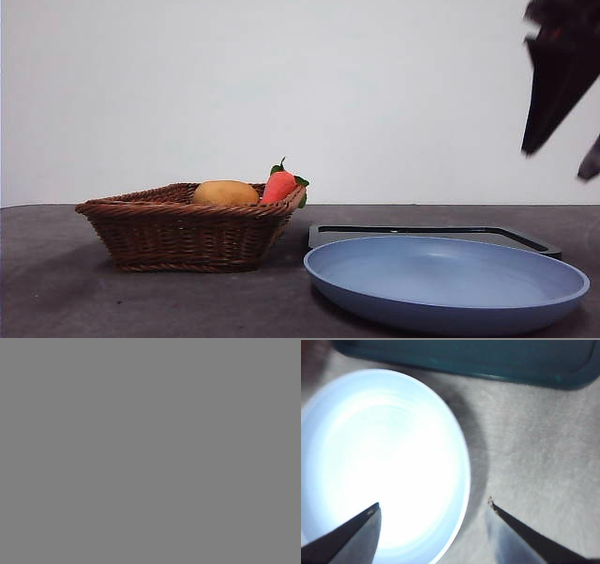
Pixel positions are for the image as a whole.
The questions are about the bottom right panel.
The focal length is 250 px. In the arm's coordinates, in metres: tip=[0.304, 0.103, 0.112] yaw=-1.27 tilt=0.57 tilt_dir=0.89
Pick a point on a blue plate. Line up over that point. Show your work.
Blue plate: pixel (375, 467)
Spot straight below the gripper: (467, 499)
Offset right in the picture ~ -0.100 m
Offset up in the picture ~ 0.030 m
Picture right, in the arm's axes = (cos(yaw), sin(yaw)) = (cos(-1.27), sin(-1.27)) = (0.296, -0.955)
Picture up, in the arm's axes = (-sin(yaw), cos(yaw)) = (0.955, 0.296)
Move = offset right * picture right + offset up * picture up = -0.100 * (0.296, -0.955) + 0.030 * (0.955, 0.296) = (-0.001, 0.104) m
Goal = tip + move = (0.304, 0.103) + (-0.001, 0.104) = (0.303, 0.207) m
Length of the move = sqrt((-0.001)**2 + 0.104**2) = 0.104 m
Lined up before the move (within 0.02 m)? 0.104 >= 0.02, so no
